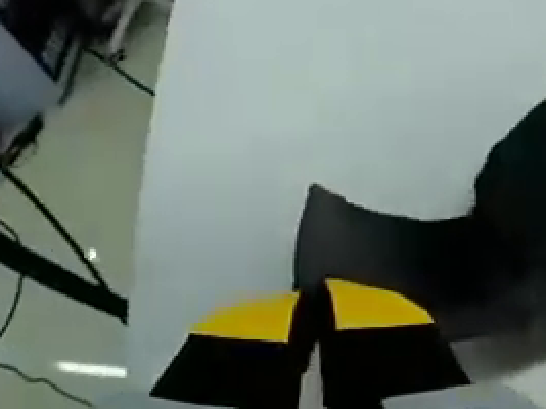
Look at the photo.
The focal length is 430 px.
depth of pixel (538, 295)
14.9 centimetres

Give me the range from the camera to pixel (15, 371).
127.7 centimetres

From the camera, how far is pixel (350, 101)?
25.4 centimetres

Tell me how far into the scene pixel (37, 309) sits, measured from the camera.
137.0 centimetres

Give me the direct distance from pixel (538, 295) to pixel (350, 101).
15.8 centimetres

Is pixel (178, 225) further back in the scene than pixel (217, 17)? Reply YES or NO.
NO

